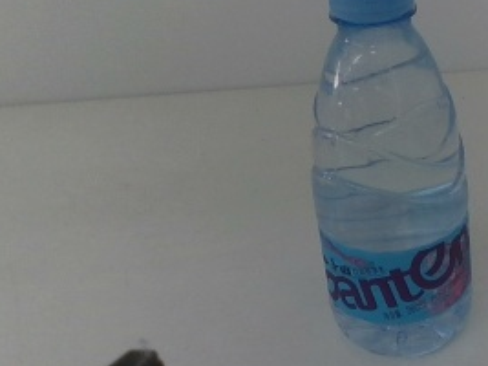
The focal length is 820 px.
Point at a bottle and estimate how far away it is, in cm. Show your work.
Position in the image: (388, 145)
Edges: (314, 166), (463, 151)
Span in the image = √((463 − 314)² + (166 − 151)²) = 150 px
Real span ≈ 6.2 cm
Distance from the camera = focal length × real span / span in the image = 820 × 6.2 / 150 = 33.9 cm
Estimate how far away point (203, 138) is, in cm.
57.1
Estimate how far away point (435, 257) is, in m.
0.337
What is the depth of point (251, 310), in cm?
40.3
